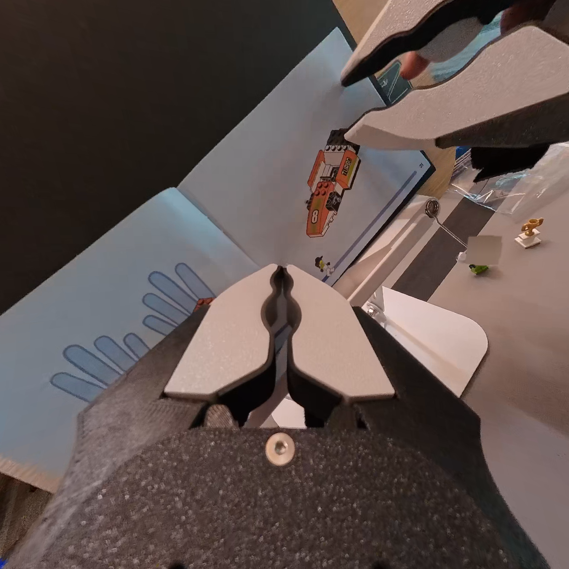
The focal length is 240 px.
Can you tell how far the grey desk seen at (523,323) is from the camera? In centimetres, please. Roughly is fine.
I'd estimate 24 cm.
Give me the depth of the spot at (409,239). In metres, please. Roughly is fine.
The depth is 0.15 m.
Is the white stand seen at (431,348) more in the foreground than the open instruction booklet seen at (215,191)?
no
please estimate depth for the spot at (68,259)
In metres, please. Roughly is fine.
Maybe 0.11 m.
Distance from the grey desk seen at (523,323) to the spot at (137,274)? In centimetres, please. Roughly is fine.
Somewhere around 33 cm.
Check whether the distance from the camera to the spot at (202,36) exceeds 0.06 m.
yes
